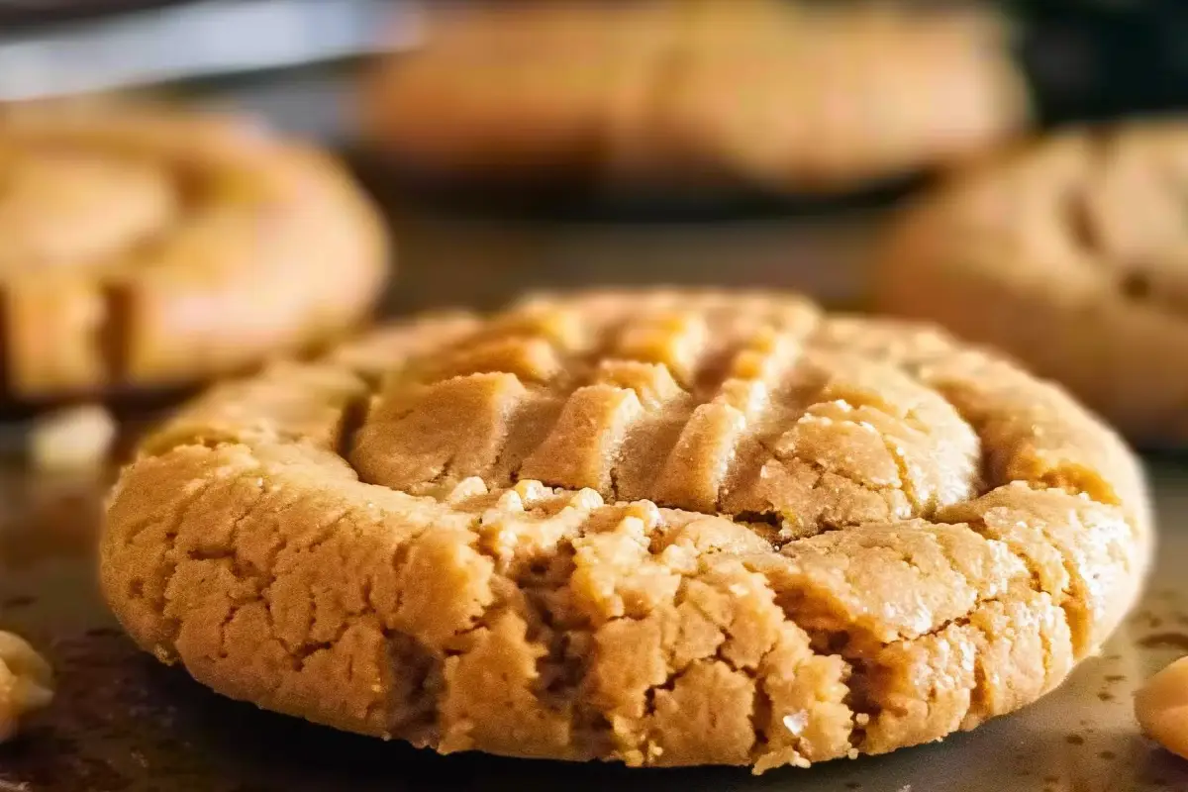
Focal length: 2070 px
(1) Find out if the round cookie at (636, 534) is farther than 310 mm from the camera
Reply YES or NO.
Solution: NO
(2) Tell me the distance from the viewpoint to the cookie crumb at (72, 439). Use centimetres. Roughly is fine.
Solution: ~18 cm
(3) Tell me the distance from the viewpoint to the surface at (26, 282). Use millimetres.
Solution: ~179 mm
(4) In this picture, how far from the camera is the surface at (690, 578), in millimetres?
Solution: ~125 mm
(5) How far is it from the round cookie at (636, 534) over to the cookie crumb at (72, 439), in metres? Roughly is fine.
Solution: ~0.07 m
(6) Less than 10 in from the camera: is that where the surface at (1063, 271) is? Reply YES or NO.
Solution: YES
